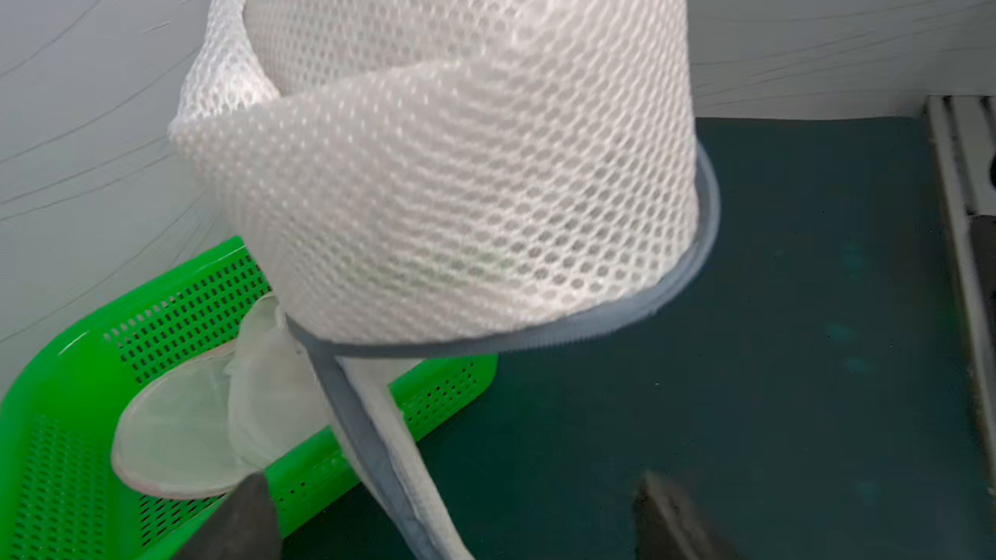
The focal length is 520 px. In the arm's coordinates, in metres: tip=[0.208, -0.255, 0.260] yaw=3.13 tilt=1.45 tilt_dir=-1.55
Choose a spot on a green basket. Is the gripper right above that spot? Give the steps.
Green basket: pixel (73, 541)
Spot straight below the gripper: below the picture
Offset right in the picture ~ -0.317 m
Offset up in the picture ~ 0.122 m
Picture right, in the arm's axes = (cos(yaw), sin(yaw)) = (cos(3.13), sin(3.13)) = (-1.000, 0.012)
Picture up, in the arm's axes = (-sin(yaw), cos(yaw)) = (-0.012, -1.000)
Move = offset right * picture right + offset up * picture up = -0.317 * (-1.000, 0.012) + 0.122 * (-0.012, -1.000) = (0.316, -0.126) m
Goal = tip + move = (0.208, -0.255) + (0.316, -0.126) = (0.524, -0.381) m
Length of the move = sqrt(0.316**2 + (-0.126)**2) = 0.340 m
Lined up (within 0.02 m)? 0.340 >= 0.02, so no
